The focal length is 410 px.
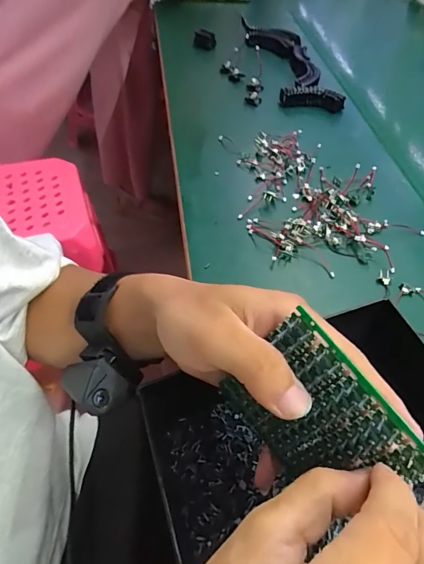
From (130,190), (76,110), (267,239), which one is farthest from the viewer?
(76,110)

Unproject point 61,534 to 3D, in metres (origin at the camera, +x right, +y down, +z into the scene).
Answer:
(-0.135, 0.229, 0.378)

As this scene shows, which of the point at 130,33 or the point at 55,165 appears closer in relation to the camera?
the point at 55,165

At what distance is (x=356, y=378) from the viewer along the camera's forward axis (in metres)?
0.168

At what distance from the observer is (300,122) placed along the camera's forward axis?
62.8 cm

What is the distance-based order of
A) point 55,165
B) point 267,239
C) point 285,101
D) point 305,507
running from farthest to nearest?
1. point 55,165
2. point 285,101
3. point 267,239
4. point 305,507

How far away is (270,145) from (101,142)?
102.8cm

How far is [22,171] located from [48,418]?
2.413ft

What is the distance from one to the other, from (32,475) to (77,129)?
1.753 m

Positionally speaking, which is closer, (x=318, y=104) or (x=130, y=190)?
(x=318, y=104)

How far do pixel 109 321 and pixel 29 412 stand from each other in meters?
0.137

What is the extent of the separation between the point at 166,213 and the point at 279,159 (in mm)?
976

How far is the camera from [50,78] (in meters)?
0.900

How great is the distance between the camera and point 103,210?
165.1cm

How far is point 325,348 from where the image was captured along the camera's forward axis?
17.4 centimetres

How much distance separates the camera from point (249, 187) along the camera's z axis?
1.671 feet

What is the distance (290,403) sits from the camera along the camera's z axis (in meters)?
0.171

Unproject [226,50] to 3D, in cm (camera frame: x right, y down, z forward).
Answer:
(3.2, -48.3, 85.6)

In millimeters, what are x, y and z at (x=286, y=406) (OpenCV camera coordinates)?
(32, 53, 171)

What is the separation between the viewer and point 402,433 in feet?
0.530

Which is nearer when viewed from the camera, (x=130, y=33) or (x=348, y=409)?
(x=348, y=409)

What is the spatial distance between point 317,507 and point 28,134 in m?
1.018

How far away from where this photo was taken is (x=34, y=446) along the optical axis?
0.359 metres
